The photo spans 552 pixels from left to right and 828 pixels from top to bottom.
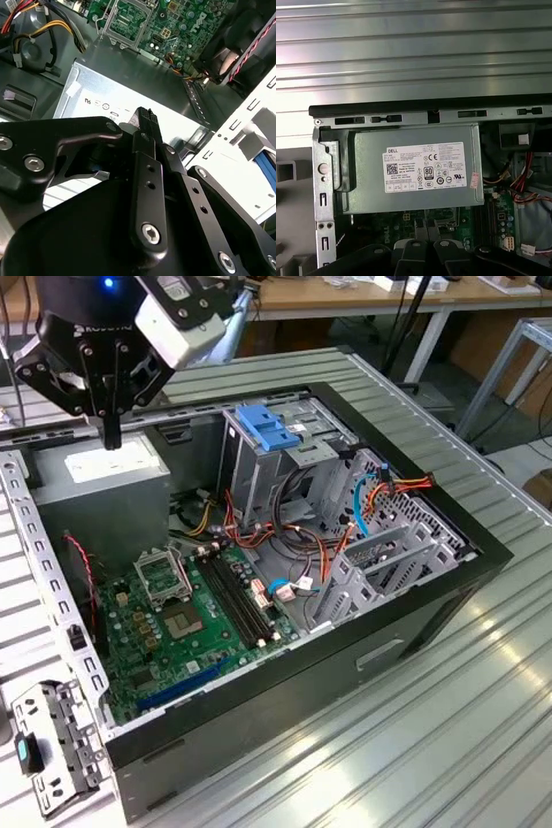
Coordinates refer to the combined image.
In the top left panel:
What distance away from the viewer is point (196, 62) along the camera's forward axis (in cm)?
24.4

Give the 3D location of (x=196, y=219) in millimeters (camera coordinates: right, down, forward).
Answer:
(20, 28, 79)

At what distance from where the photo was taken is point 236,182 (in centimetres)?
47.6

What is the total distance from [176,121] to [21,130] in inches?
6.20

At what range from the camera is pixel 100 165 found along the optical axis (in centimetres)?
11.0

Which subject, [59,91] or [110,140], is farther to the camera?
[59,91]

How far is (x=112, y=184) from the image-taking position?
8.8 cm

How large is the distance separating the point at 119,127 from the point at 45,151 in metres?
0.050

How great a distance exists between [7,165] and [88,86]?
0.144 metres

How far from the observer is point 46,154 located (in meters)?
0.077

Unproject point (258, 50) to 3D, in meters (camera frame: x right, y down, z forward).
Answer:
(0.093, -0.068, 0.179)

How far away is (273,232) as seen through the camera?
1.819 meters

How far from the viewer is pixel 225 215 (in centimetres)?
10.1

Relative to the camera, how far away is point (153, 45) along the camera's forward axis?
301 millimetres

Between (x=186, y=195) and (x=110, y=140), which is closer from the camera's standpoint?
(x=186, y=195)

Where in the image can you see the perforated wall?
[266,110]

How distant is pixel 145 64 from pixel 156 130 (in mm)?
174

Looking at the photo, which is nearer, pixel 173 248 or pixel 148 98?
pixel 173 248
